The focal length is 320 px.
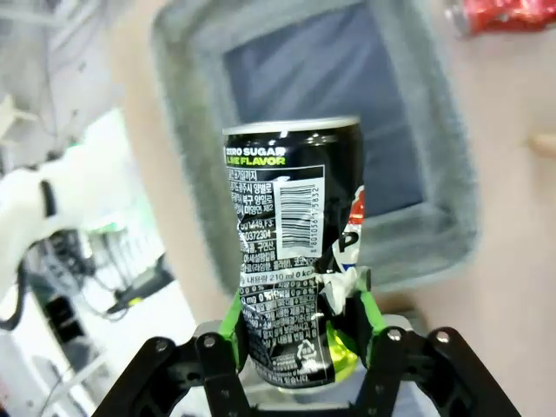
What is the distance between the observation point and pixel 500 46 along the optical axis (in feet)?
0.73

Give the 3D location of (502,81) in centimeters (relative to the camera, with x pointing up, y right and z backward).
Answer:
(13.0, 21.4, -23.3)

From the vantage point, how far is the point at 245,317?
0.12 metres

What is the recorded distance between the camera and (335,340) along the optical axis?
120 mm

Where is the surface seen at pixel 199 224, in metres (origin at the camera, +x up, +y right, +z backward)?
(-0.007, -0.070, -0.265)

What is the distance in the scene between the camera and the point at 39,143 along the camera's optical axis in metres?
1.43

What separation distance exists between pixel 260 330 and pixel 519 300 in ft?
1.04

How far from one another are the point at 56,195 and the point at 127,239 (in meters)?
0.20

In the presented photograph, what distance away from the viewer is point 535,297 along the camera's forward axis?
0.26 meters

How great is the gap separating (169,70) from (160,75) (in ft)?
0.05

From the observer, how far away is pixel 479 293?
28.4cm

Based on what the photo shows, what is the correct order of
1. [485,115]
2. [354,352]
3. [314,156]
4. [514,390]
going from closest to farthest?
[314,156], [354,352], [485,115], [514,390]

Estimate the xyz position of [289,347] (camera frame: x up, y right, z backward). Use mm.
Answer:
(-52, 3, -118)

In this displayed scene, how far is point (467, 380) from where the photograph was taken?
7.3cm

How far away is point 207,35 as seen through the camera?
0.937ft

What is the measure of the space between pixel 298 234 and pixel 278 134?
35mm

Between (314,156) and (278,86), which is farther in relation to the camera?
(278,86)

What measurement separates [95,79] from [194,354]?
5.555 feet

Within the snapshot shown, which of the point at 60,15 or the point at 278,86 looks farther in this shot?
the point at 60,15

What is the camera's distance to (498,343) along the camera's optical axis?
11.28 inches

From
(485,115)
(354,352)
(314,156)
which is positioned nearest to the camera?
(314,156)

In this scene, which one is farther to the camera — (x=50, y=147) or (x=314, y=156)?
(x=50, y=147)

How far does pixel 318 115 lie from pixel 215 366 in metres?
0.26
